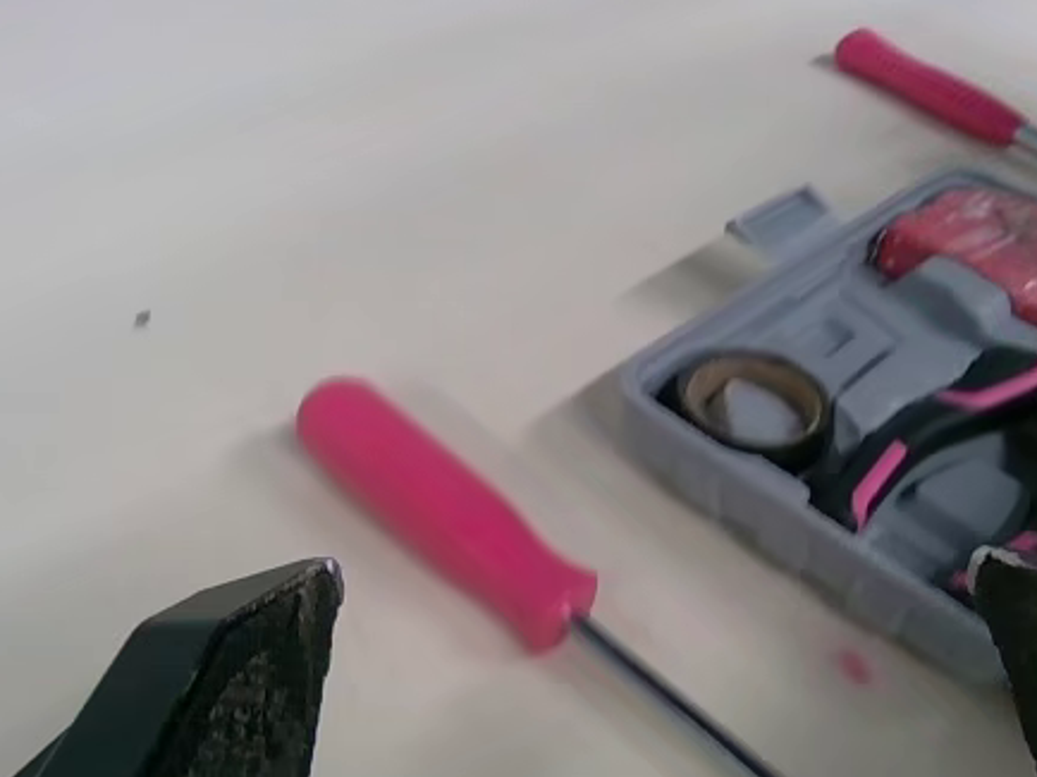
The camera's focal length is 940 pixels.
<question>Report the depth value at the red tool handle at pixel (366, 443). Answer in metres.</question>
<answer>Roughly 0.216 metres.</answer>
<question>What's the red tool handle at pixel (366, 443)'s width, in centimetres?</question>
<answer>Roughly 2.1 centimetres.</answer>
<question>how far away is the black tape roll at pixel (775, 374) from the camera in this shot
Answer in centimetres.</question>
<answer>Roughly 25.3 centimetres.</answer>
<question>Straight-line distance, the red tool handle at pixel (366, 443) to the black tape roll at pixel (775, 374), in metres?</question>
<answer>Roughly 0.110 metres.</answer>
